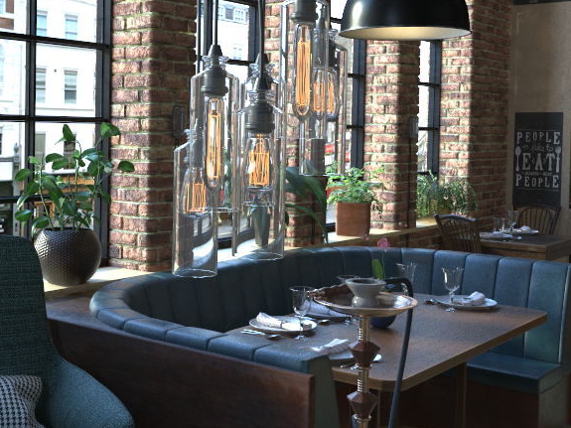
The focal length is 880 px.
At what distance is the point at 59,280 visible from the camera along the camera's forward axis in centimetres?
347

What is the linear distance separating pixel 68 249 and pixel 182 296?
23.6 inches

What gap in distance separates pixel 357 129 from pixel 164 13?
7.88ft

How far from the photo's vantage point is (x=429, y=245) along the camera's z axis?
6.40m

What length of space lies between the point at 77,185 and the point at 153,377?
3.71 feet

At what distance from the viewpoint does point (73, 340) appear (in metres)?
2.96

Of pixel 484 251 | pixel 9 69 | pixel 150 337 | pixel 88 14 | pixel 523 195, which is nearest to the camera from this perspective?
pixel 150 337

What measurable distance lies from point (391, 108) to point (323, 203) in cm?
136

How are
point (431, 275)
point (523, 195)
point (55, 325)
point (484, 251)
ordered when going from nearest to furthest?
point (55, 325)
point (431, 275)
point (484, 251)
point (523, 195)

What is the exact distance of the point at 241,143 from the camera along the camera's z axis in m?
1.28

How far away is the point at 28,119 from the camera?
3.56 metres

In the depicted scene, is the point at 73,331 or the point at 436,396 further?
the point at 436,396

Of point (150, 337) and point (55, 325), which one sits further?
point (55, 325)

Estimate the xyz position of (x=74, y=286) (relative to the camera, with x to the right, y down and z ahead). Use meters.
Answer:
(-0.84, 0.29, 3.48)

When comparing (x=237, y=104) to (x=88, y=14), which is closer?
(x=237, y=104)

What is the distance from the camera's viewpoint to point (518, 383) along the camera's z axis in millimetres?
4234

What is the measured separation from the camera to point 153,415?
2779mm

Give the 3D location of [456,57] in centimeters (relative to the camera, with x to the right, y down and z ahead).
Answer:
(130, -121, 690)

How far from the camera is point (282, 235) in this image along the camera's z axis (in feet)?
4.30

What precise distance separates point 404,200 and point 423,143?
1.03m

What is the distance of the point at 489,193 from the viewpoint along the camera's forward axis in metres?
7.27

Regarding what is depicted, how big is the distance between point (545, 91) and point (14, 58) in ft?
16.5

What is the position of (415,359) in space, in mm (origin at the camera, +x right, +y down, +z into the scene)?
(450, 509, 3206)
